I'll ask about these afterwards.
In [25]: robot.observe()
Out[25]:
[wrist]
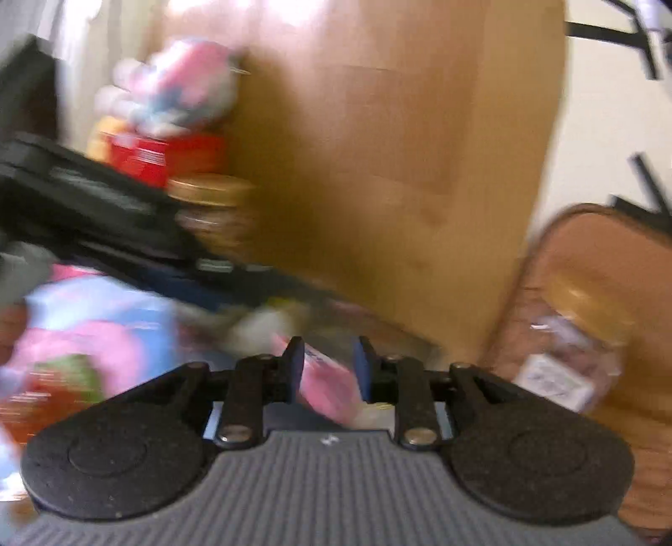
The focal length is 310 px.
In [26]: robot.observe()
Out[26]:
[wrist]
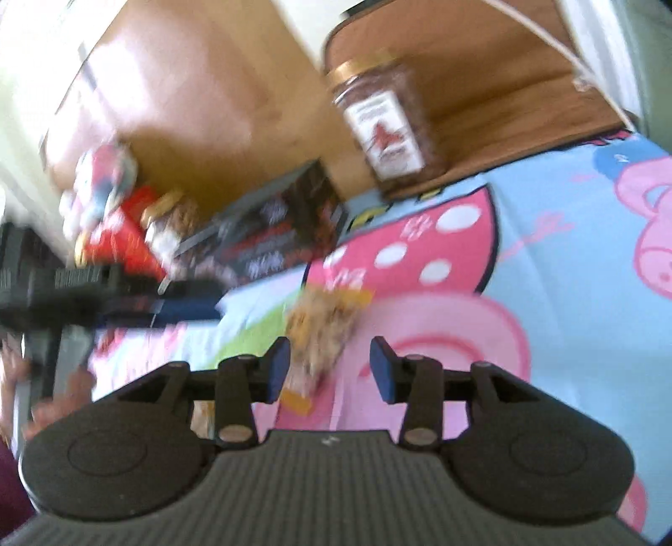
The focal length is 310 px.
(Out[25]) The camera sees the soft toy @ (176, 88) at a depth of 27.4 cm.
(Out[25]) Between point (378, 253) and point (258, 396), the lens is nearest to point (258, 396).
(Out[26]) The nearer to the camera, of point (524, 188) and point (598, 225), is point (598, 225).
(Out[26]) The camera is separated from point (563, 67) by 25.3 cm.
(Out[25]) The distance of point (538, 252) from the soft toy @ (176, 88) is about 38.7 cm.
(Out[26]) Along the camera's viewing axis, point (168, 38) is 34.2 cm out.
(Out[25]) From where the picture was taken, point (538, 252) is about 20.4 cm away.
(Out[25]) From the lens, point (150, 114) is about 27.4 cm away.
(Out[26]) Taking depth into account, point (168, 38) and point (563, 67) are 57.2 cm apart.
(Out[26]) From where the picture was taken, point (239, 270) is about 35.7 cm away.
